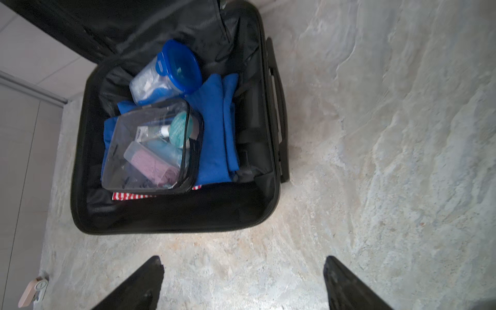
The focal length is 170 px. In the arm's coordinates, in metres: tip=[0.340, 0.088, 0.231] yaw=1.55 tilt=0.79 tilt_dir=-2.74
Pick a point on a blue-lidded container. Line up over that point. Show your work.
Blue-lidded container: at (166, 75)
Going straight down, the gripper lands at: (287, 229)
Gap right in the image ≈ -0.170 m
Gap up in the image ≈ 0.241 m
Image right, in the arm's axes = (cos(yaw), sin(yaw)) = (cos(1.55), sin(1.55)) = (0.021, 1.000)
Image up, in the arm's axes = (-sin(yaw), cos(yaw)) = (-1.000, 0.021)
Move = gap right · image right + gap up · image up = -0.170 · (0.021, 1.000) + 0.241 · (-1.000, 0.021) = (-0.245, -0.165) m
New position = tip + move = (0.340, 0.088) + (-0.245, -0.165) = (0.095, -0.077) m
Length of the move = √((-0.245)² + (-0.165)²) = 0.295 m
Lined up before moving (within 0.02 m)? 0.295 ≥ 0.02, so no
